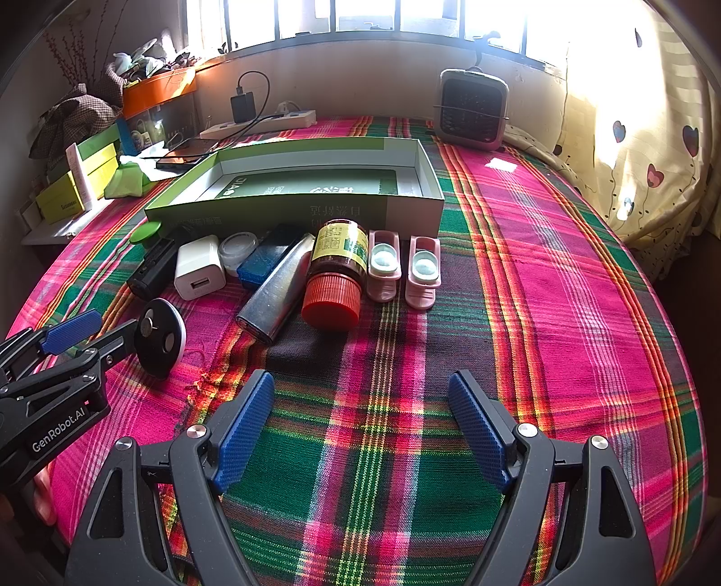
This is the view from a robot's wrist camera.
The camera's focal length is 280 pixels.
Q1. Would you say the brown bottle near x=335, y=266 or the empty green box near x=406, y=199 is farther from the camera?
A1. Looking at the brown bottle near x=335, y=266 and the empty green box near x=406, y=199, the one further back is the empty green box.

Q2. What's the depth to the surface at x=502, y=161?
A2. The surface at x=502, y=161 lies at roughly 34.5 cm from the camera.

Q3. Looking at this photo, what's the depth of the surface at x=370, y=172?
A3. In this image, the depth of the surface at x=370, y=172 is roughly 27.3 cm.

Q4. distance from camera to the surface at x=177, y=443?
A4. The surface at x=177, y=443 is at a depth of 6.0 cm.

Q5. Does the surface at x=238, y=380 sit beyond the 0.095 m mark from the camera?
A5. Yes

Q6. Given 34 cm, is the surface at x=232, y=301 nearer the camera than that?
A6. Yes

